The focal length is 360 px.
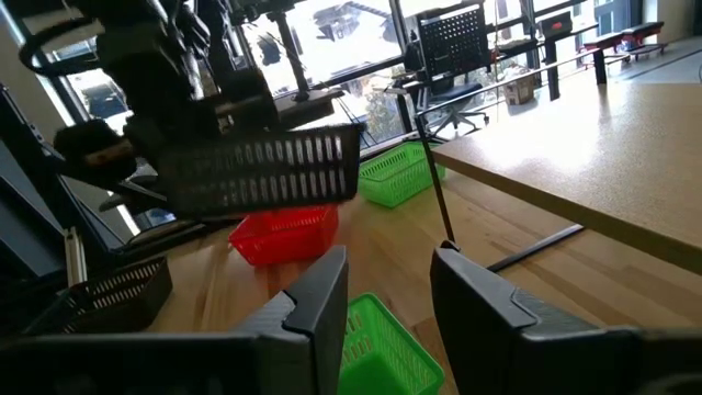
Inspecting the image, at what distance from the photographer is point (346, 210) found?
0.638 metres

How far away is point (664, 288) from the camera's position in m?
0.303

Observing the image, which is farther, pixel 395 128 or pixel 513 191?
pixel 395 128

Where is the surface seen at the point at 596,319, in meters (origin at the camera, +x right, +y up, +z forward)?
(0.199, -0.101, 0.295)

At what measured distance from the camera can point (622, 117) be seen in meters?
0.268

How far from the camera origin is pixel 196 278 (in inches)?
22.16

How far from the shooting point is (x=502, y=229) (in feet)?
1.468

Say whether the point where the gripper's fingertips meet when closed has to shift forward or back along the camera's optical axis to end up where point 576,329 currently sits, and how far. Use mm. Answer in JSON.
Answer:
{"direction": "back", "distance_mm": 51}

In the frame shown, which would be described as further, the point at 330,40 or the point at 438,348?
the point at 330,40

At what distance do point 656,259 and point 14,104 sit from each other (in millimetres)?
894

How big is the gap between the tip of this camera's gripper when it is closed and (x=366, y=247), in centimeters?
39.1

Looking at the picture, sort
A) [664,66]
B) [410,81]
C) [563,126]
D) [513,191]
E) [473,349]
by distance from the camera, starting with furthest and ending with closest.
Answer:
[664,66]
[410,81]
[563,126]
[513,191]
[473,349]

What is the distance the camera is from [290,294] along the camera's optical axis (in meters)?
0.072

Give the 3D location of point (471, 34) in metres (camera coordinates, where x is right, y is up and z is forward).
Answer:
(0.741, 1.074, 2.319)

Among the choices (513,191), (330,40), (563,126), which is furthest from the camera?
(330,40)

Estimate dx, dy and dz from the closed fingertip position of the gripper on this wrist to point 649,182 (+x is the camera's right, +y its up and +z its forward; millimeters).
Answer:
(136, 27, 67)

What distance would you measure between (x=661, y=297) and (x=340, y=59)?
10.514ft

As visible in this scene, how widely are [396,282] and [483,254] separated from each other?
0.107m

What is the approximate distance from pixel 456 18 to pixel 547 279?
7.635ft

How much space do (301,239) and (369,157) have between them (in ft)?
1.258

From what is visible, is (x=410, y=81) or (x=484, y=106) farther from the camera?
(x=484, y=106)

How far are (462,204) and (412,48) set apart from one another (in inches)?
84.97

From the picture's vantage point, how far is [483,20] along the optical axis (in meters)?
2.300

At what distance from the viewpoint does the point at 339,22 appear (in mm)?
3079

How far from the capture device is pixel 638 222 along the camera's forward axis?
0.152 metres

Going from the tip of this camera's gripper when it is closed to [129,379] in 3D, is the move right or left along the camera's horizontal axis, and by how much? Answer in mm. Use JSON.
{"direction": "left", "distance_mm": 33}

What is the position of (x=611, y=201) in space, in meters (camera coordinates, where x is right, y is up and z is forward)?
(0.123, -0.001, 0.171)
